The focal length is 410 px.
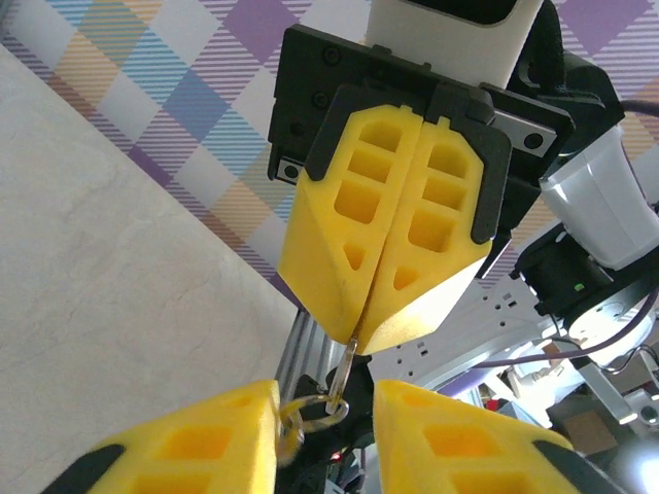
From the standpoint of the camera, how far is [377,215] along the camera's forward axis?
0.096 m

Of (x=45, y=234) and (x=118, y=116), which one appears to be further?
(x=118, y=116)

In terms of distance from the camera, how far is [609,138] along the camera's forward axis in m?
0.254

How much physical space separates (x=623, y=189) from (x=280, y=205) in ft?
1.794

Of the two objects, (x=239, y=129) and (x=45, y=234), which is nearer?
(x=45, y=234)

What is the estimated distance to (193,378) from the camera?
47.4 centimetres

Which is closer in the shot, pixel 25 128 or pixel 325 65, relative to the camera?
pixel 325 65

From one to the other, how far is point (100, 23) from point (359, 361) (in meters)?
0.677

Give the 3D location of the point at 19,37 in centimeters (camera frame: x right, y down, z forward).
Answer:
(-51.9, -36.0, 68.3)

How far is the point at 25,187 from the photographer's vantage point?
476 millimetres

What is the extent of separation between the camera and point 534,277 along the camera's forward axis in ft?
1.356

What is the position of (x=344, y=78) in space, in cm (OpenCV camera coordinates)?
(0.7, -5.5, 13.1)

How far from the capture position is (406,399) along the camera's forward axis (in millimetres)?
79

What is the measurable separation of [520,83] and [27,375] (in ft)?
1.417

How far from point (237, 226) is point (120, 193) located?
23.0cm

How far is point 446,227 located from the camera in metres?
0.099

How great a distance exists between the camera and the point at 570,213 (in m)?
0.302

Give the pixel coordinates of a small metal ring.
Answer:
(334, 408)
